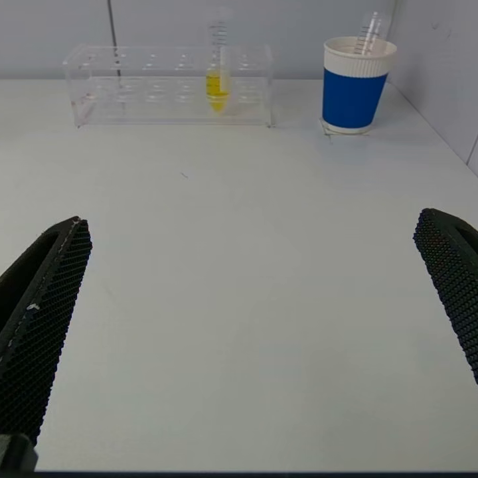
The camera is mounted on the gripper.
**Question:** how far between the almost emptied test tube @ (218, 77) and the blue-banded paper cup @ (356, 72)
[A] 15.2 centimeters
[B] 28.4 centimeters
**Answer:** A

**Question:** how wide would u say the blue-banded paper cup is
[A] 12.8 centimeters
[B] 6.3 centimeters
**Answer:** B

